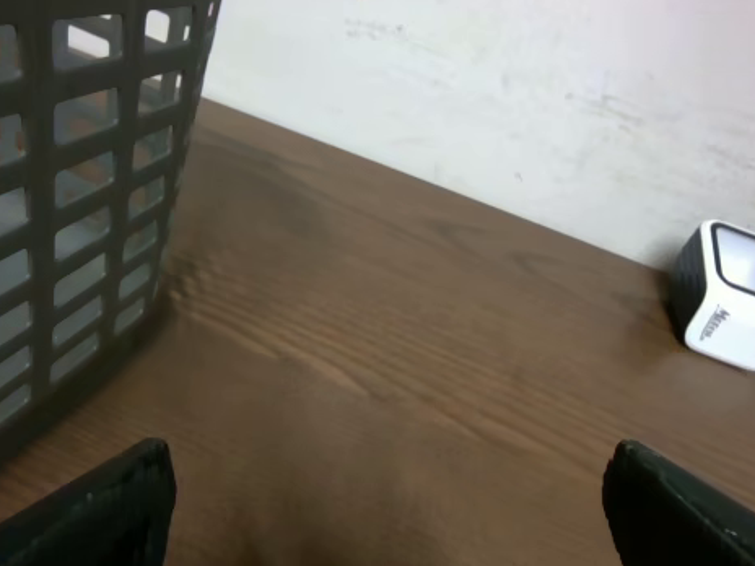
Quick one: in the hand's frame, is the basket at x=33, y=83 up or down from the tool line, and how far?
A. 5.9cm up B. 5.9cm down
A. 5.9cm up
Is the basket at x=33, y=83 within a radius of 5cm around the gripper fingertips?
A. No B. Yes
A. No
